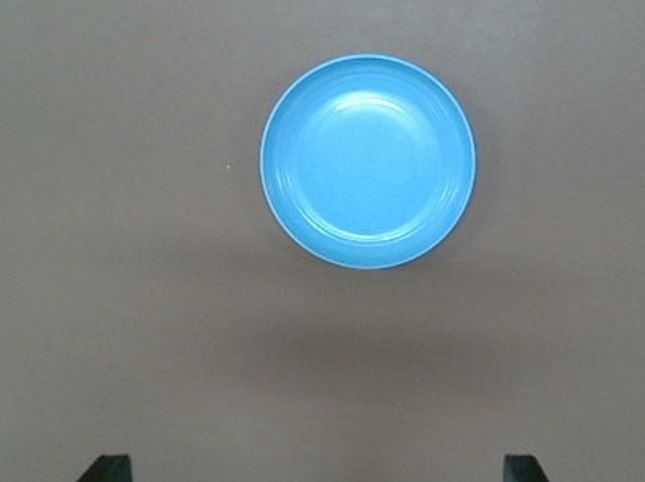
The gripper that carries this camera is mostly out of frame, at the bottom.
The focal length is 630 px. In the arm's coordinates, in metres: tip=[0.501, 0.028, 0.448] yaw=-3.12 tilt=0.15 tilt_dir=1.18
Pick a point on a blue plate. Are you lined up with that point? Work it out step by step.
Blue plate: pixel (367, 161)
Where the gripper would land: (377, 189)
Offset right in the picture ~ -0.008 m
Offset up in the picture ~ 0.026 m
Picture right, in the arm's axes = (cos(yaw), sin(yaw)) = (cos(-3.12), sin(-3.12)) = (-1.000, -0.022)
Picture up, in the arm's axes = (-sin(yaw), cos(yaw)) = (0.022, -1.000)
Move = offset right * picture right + offset up * picture up = -0.008 * (-1.000, -0.022) + 0.026 * (0.022, -1.000) = (0.009, -0.026) m
Goal = tip + move = (0.501, 0.028) + (0.009, -0.026) = (0.510, 0.002) m
Length of the move = sqrt(0.009**2 + (-0.026)**2) = 0.028 m
Lined up (within 0.02 m)? 0.028 >= 0.02, so no
